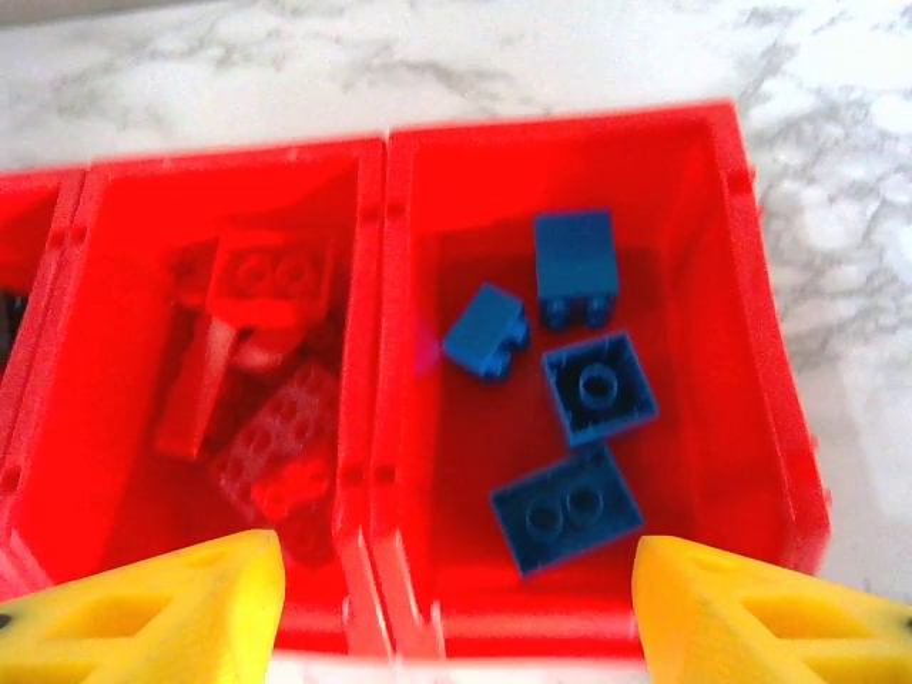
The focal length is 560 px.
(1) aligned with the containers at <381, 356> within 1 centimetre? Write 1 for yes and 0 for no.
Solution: 0
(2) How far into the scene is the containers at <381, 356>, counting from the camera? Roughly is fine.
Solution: It's 17 centimetres away.
